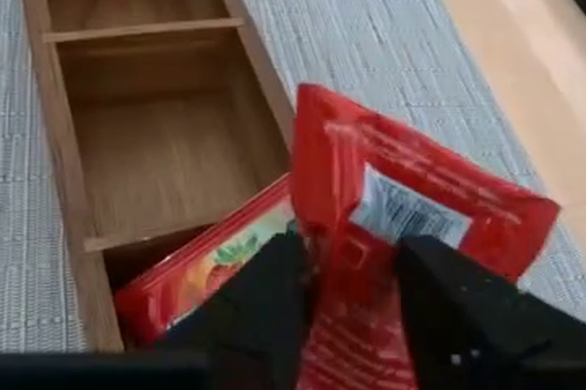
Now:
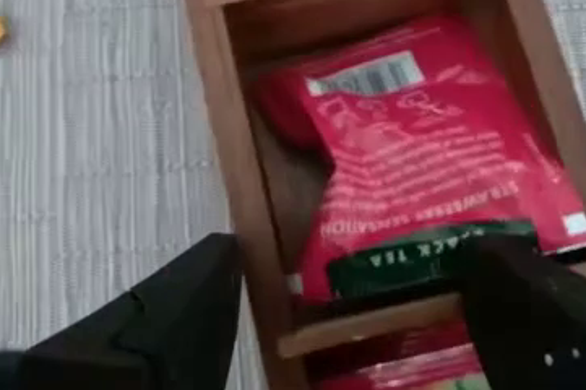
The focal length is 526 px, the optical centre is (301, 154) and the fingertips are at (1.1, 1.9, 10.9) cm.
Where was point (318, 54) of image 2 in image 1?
[131, 104]
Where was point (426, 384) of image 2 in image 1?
[198, 258]
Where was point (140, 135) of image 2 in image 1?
out of view
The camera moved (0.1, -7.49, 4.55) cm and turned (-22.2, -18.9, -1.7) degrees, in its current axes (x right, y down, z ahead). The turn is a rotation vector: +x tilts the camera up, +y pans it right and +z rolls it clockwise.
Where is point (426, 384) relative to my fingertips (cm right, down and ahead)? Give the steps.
Same point in image 1: (198, 258)
Lens distortion: small
With the camera's turn undone = (198, 258) rotated by (22.2, 18.9, 1.7) degrees = (376, 49)
Shift in y = 49 - 384 = -335 px
Pixels from centre = 49 - 154 = -105 px
Depth = (focal length × move down - pixels from centre × move ahead) / shift = (526 × (-7.49) - (-105) × 4.55) / (-335) = (-3939.74 - (-477.75)) / (-335) = -3461.99 / (-335) = 10.3 cm
Right of the camera = (x - centre x) × depth / focal length = (426 - 301) × 10.3 / 526 = 2.4 cm
Down from the camera = (y - centre y) × depth / focal length = (384 - 154) × 10.3 / 526 = 4.5 cm
Offset = (right, down, depth) - fingertips = (2.4, 4.5, 10.3) - (1.1, 1.9, 10.9) = (1.3, 2.6, -0.6) cm
Would the fingertips close on that exact spot? no
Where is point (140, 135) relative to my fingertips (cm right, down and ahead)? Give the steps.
Same point in image 1: out of view, so can't triangulate
Depth ≈ 15.8 cm
Right of the camera = (x - centre x) × depth / focal length = (140 - 301) × 15.8 / 526 = -4.8 cm
Down from the camera = (y - centre y) × depth / focal length = (135 - 154) × 15.8 / 526 = -0.6 cm
Offset = (right, down, depth) - fingertips = (-4.8, -0.6, 15.8) - (1.1, 1.9, 10.9) = (-5.9, -2.5, 4.9) cm
Would the fingertips close on that exact spot? no
